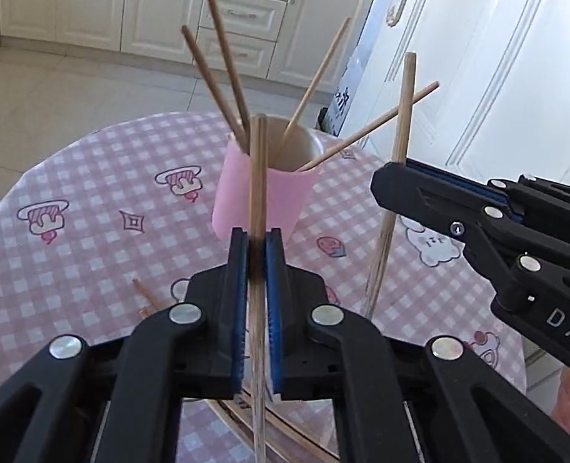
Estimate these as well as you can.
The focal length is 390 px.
The depth of the surface at (25, 95) is 54.9 inches.
In the real scene, the surface at (340, 258) and the surface at (25, 95) are separated by 67.2 inches, point to point.
The distance from the camera to the surface at (340, 258) is 15.4 inches.
Measured point to point, the surface at (513, 24) and the surface at (19, 0) are 86.6 inches apart.
The surface at (19, 0) appears at a camera distance of 55.6 inches.
The camera is separated from the surface at (501, 142) by 21.6 inches.
